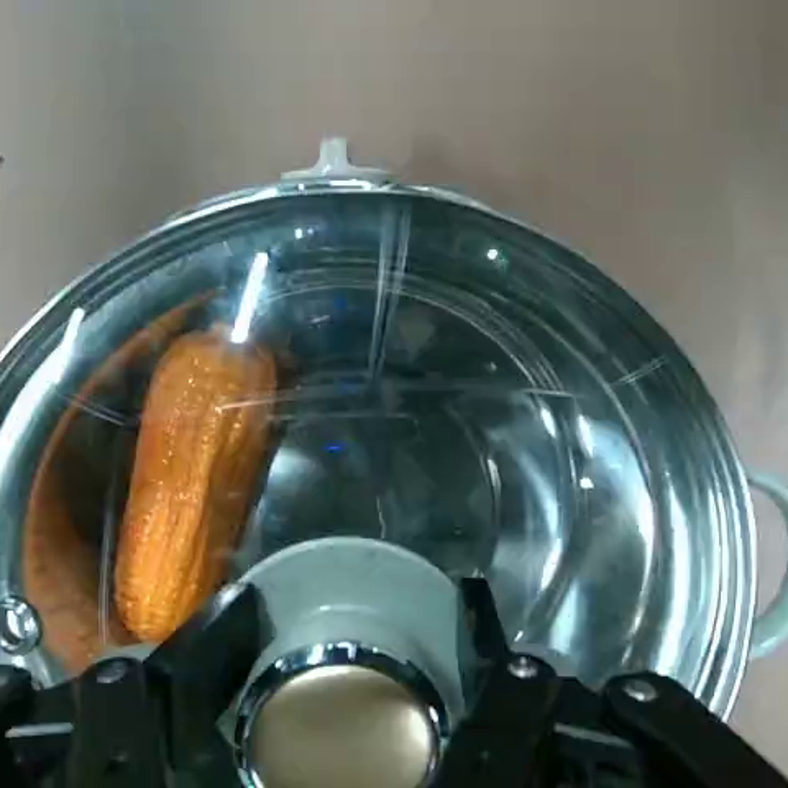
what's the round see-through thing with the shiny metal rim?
It's a clear glass pot lid.
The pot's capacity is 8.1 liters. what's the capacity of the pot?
The pot holds 8.1 liters.
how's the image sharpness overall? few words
Slightly soft and grainy
Need to align with the lid at pixel column 403, row 396: what's my horizontal and vertical correction? Use a full sentence.
The planar move that aligns the end effector with the lid at pixel column 403, row 396 is 12 mm to the right and 38 mm up.
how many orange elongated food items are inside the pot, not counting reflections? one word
One
